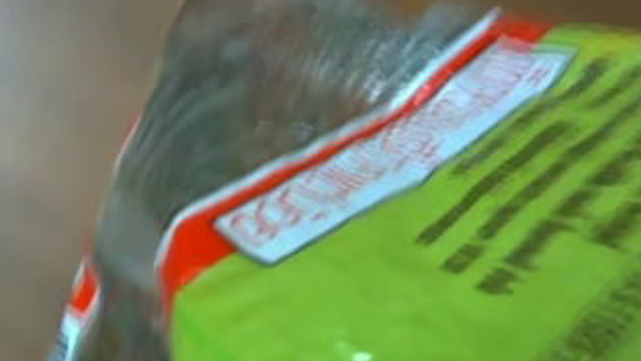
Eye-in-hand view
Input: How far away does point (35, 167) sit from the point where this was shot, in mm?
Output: about 350 mm
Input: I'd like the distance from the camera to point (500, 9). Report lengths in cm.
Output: about 43.3 cm
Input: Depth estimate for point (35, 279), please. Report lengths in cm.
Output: about 33.4 cm
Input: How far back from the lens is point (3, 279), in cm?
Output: about 33.0 cm
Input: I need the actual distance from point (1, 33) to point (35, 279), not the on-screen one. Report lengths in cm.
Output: about 14.6 cm
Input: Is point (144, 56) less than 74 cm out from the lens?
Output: yes
